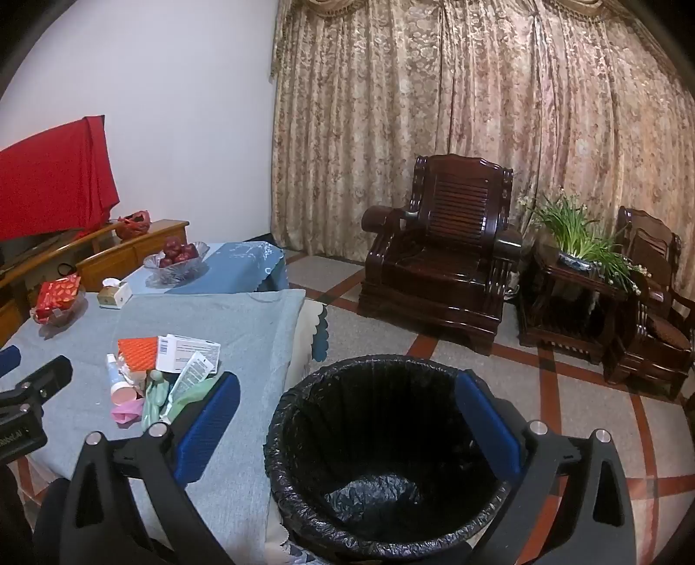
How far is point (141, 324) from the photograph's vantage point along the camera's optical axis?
56.0 cm

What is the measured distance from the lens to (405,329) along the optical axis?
1.481 meters

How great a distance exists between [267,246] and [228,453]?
105.0 centimetres

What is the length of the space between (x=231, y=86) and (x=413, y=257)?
89.57 inches

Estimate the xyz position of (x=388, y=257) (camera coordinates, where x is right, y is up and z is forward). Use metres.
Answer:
(0.223, 0.214, 1.442)

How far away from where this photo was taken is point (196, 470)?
0.064m

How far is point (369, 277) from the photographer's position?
4.920 feet

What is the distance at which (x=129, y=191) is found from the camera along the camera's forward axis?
1.349m

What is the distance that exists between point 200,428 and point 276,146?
292.4cm

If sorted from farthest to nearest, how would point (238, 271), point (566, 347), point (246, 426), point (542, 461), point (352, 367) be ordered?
point (566, 347)
point (238, 271)
point (352, 367)
point (246, 426)
point (542, 461)

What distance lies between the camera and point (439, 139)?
164.0 centimetres

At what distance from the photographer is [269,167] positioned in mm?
2521

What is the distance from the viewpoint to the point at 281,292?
2.207 ft

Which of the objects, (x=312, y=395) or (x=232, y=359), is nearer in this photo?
(x=312, y=395)

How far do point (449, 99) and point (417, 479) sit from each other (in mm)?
2161

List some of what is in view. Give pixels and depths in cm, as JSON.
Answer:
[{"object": "black-lined trash bin", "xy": [382, 456], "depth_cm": 49.5}, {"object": "plant stand", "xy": [570, 274], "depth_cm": 103.2}, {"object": "dark wooden armchair", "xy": [442, 265], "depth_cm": 142.1}]

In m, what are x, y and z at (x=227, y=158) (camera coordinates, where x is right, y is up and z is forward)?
(-1.108, 1.273, 2.053)

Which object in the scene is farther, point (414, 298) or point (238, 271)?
point (414, 298)
